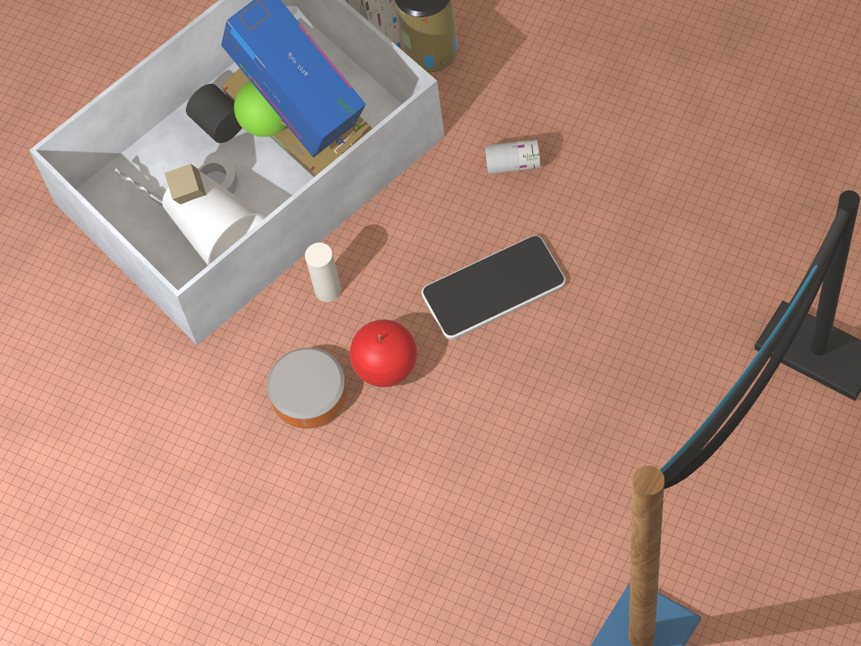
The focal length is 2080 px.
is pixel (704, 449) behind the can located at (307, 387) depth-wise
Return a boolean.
False
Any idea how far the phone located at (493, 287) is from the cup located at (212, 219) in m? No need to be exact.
0.3 meters
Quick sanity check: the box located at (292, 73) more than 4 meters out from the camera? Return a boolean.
False
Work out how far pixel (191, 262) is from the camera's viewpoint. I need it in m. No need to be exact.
2.4 meters
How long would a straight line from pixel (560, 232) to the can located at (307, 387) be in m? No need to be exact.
0.3 meters
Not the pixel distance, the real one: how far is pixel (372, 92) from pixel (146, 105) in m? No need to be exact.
0.3 meters
